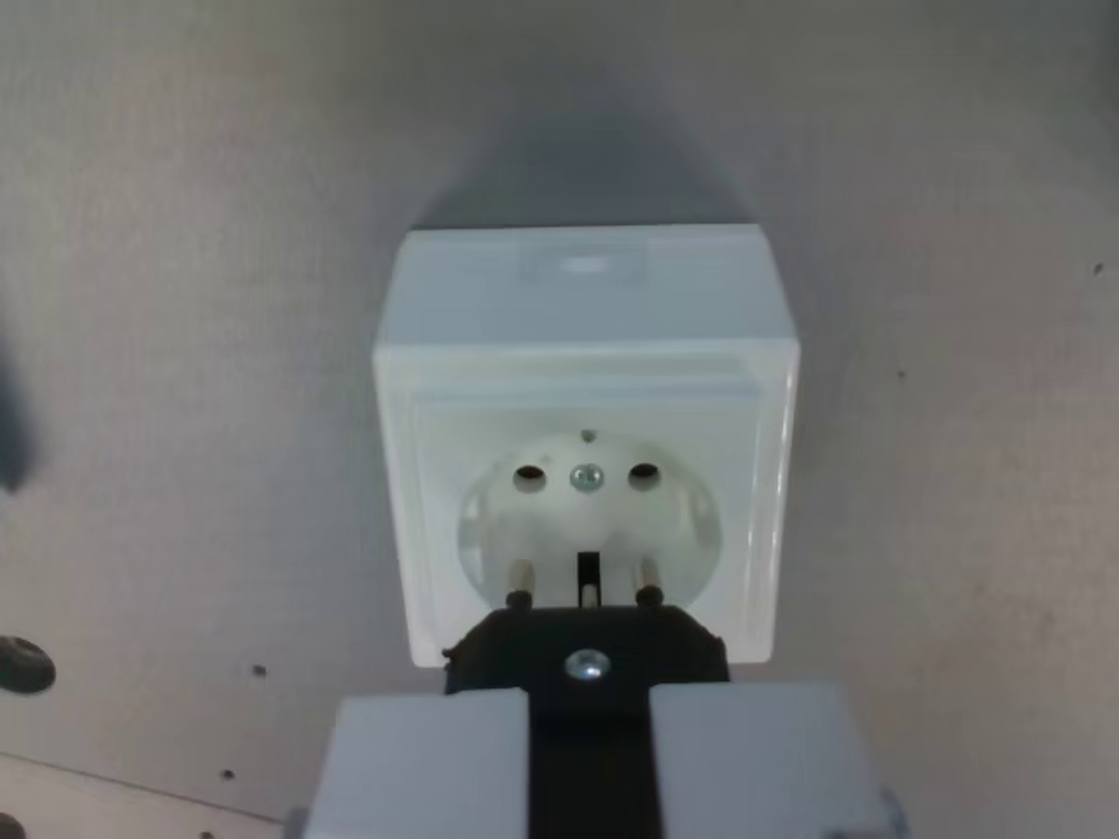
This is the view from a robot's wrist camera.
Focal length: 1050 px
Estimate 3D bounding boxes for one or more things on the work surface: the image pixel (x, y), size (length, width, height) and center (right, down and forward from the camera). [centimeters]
- white power socket: [548, 397]; [5.9, 5.7, 5.1]; [0.5, 0.2, 17.9] cm

